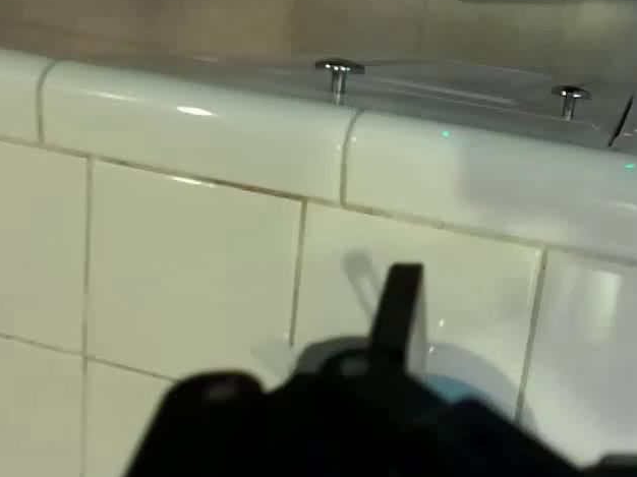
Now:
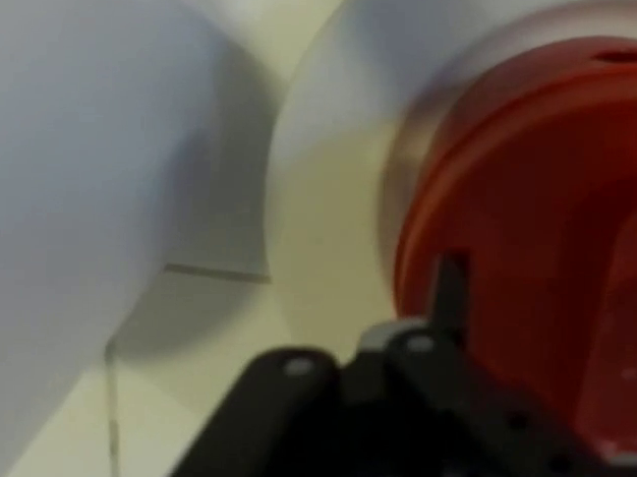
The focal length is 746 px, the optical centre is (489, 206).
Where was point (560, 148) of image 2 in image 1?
out of view
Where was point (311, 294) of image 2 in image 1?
out of view
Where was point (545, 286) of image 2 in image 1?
out of view
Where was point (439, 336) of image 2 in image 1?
on the gripper
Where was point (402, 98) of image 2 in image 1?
out of view
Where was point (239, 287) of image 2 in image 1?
out of view
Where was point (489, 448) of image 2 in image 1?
on the gripper
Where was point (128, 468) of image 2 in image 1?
out of view
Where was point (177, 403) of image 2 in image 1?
out of view
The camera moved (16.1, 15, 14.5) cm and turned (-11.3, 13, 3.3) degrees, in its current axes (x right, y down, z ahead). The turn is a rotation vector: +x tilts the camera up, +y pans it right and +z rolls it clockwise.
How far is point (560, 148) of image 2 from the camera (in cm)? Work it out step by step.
Same point in image 1: out of view, so can't triangulate
Depth by eye ≈ 15.9 cm
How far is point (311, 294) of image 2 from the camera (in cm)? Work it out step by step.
Same point in image 1: out of view, so can't triangulate
Depth by eye ≈ 24.4 cm
